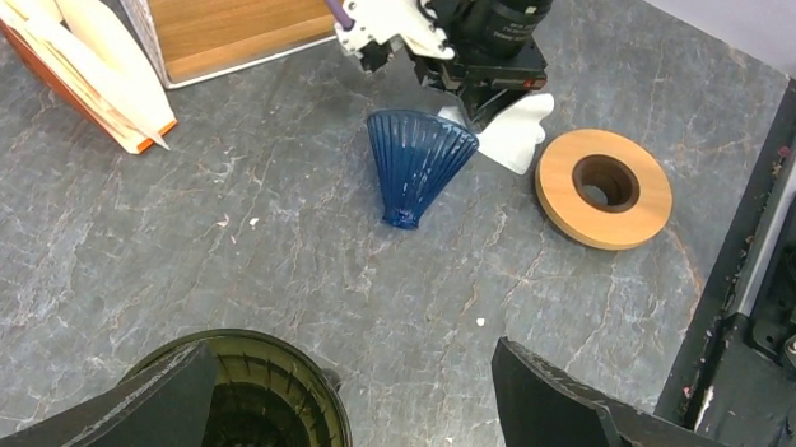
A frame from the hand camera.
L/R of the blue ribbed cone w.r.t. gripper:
right
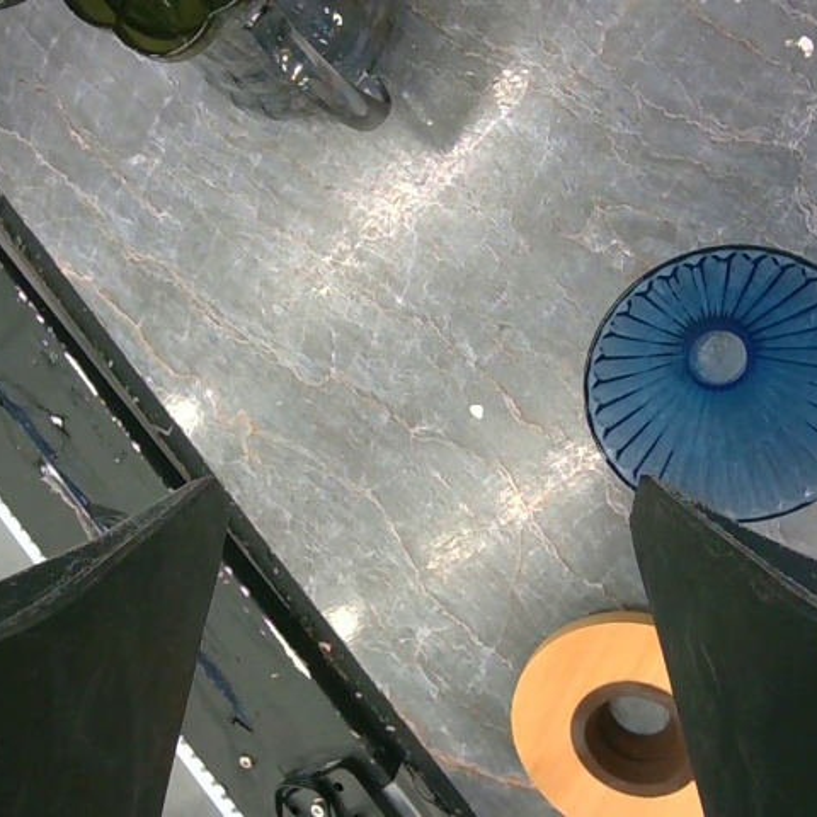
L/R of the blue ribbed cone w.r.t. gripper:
right
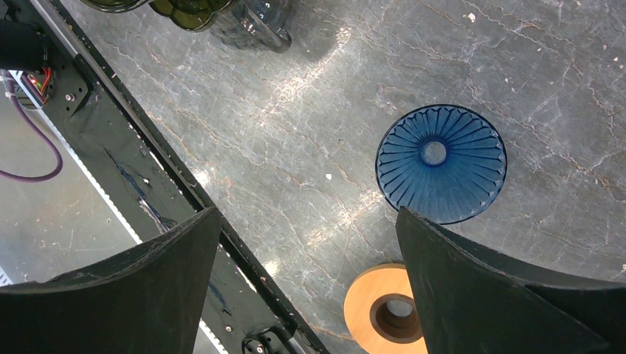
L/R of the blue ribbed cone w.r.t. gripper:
right
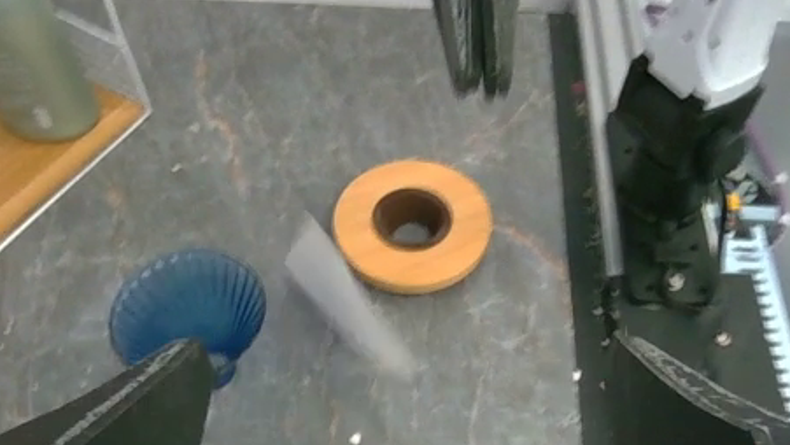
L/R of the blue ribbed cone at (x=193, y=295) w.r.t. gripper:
left
